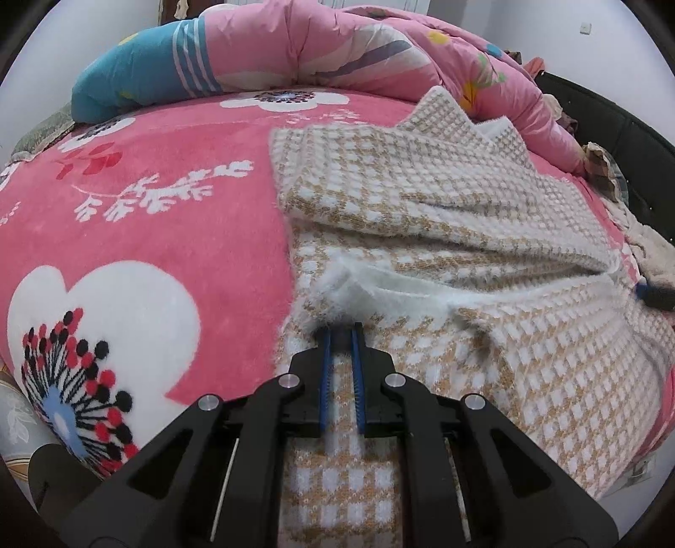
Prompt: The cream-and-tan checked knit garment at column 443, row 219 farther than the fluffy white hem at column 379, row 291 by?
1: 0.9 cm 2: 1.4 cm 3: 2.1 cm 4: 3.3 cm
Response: 4

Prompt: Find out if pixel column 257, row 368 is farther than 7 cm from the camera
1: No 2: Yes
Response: 2

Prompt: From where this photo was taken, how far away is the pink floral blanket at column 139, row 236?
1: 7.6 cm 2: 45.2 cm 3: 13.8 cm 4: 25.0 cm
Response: 3

